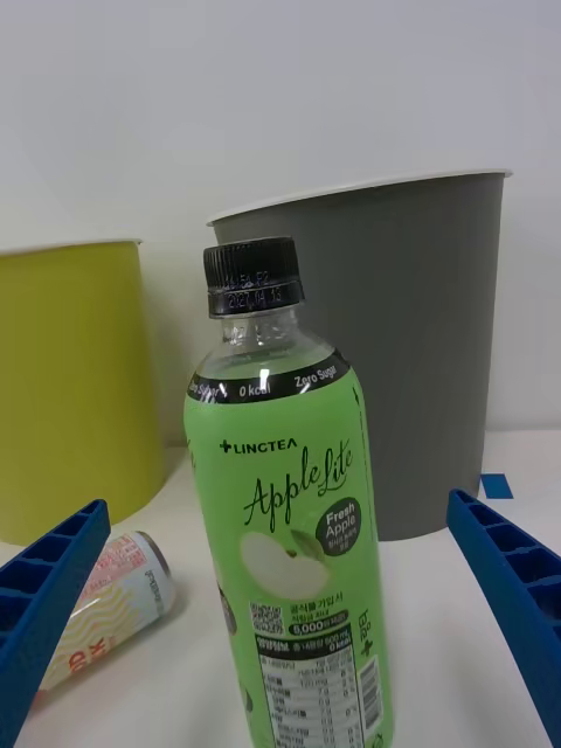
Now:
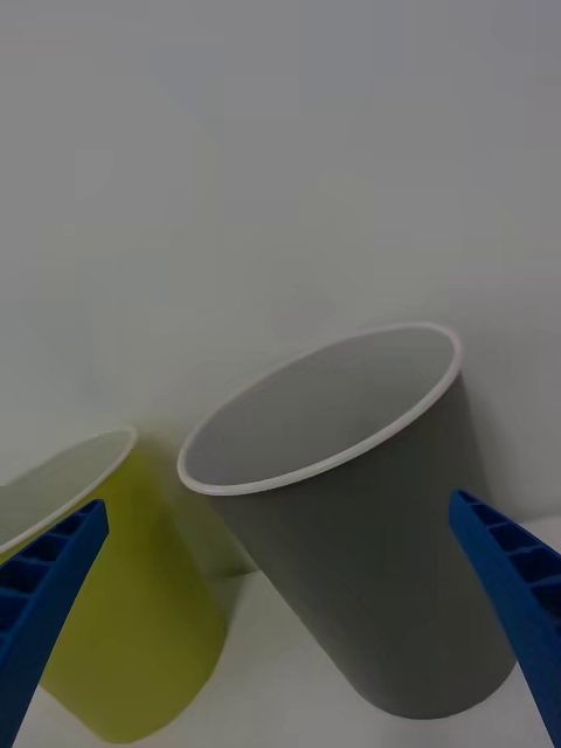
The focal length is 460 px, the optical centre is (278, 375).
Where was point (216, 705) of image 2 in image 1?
[147, 526]
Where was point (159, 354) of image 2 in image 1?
[182, 175]
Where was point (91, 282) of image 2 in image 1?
[137, 78]
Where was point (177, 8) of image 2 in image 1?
out of view
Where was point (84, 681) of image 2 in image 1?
[18, 453]
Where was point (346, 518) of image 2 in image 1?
[386, 254]
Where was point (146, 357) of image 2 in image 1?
[168, 175]
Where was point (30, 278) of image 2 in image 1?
[72, 57]
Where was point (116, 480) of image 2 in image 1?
[117, 251]
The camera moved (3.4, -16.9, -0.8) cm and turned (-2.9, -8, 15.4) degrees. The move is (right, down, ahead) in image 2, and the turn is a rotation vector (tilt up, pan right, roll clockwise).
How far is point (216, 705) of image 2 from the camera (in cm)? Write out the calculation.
In image 1: (147, 526)
Lens distortion: small
Without the rotation = (147, 526) rotated by (2.9, 8, -15.4) degrees = (255, 517)
Parallax in y = 517 − 705 = -188 px
Pixels from centre = 517 − 375 = 142 px
Depth = (focal length × move down − pixels from centre × move ahead) ÷ parallax = (460 × (-16.9) − 142 × (-0.8)) ÷ (-188) = (-7774 − (-113.6)) ÷ (-188) = -7660.4 ÷ (-188) = 40.7 cm
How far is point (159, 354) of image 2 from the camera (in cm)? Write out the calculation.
In image 1: (182, 175)
Lens distortion: small
Without the rotation = (182, 175) rotated by (2.9, 8, -15.4) degrees = (193, 177)
Parallax in y = 177 − 354 = -177 px
Pixels from centre = 177 − 375 = -198 px
Depth = (focal length × move down − pixels from centre × move ahead) ÷ parallax = (460 × (-16.9) − (-198) × (-0.8)) ÷ (-177) = (-7774 − 158.4) ÷ (-177) = -7932.4 ÷ (-177) = 44.8 cm
